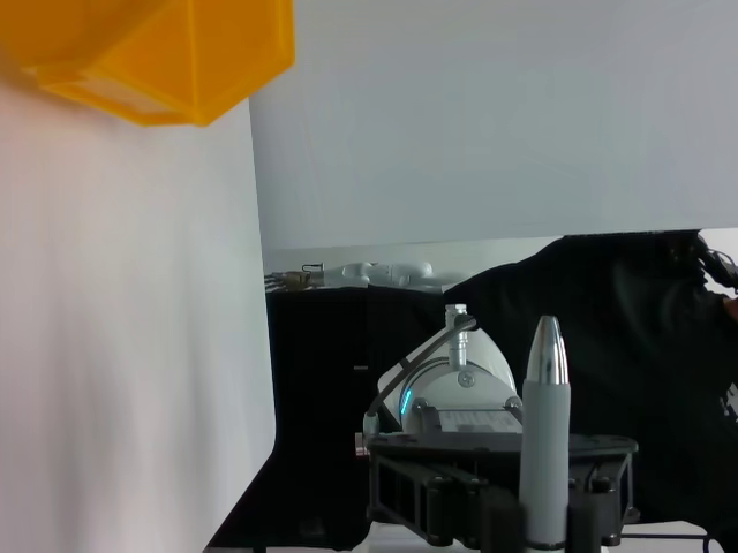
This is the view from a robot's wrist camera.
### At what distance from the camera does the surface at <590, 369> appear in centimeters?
Along the camera's viewing axis, the surface at <590, 369> is 90.1 centimetres out.

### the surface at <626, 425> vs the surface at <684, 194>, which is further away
Looking at the surface at <626, 425> and the surface at <684, 194>, the one further back is the surface at <626, 425>.

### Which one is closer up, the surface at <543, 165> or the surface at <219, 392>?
Of the surface at <543, 165> and the surface at <219, 392>, the lower depth value goes to the surface at <219, 392>.

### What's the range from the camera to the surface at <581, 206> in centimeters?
The camera is separated from the surface at <581, 206> by 74.5 centimetres.

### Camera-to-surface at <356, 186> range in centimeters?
Measured from the camera, the surface at <356, 186> is 77.4 centimetres away.

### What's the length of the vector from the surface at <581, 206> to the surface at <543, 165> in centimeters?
The surface at <581, 206> and the surface at <543, 165> sit about 6.0 centimetres from each other.

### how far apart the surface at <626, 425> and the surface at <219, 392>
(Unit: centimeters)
The 3D distance between the surface at <626, 425> and the surface at <219, 392> comes to 52.8 centimetres.

